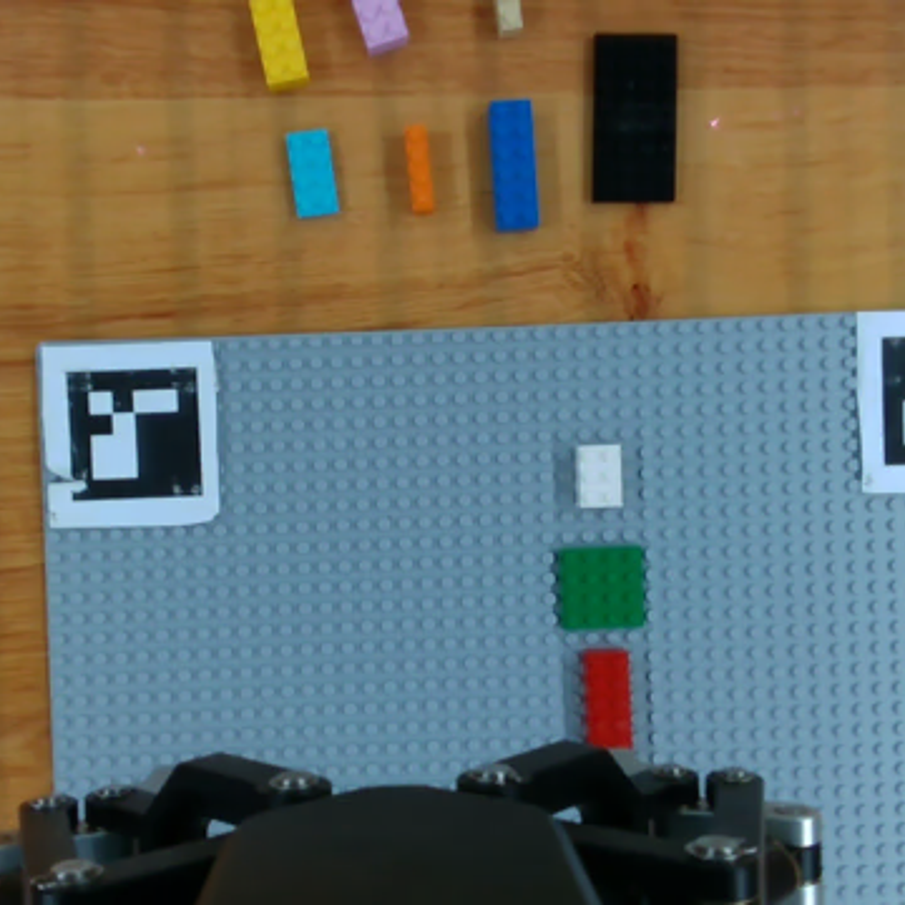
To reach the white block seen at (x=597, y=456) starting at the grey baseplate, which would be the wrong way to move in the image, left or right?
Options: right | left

left

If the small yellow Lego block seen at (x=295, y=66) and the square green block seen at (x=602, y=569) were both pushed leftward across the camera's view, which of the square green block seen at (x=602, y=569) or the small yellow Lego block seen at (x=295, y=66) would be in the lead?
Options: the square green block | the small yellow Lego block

the small yellow Lego block

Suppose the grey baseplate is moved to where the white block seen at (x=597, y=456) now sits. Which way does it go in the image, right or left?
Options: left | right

right

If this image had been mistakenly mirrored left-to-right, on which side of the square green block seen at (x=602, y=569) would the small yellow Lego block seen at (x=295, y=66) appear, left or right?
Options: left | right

right

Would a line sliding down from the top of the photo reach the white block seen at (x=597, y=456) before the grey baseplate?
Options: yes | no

yes

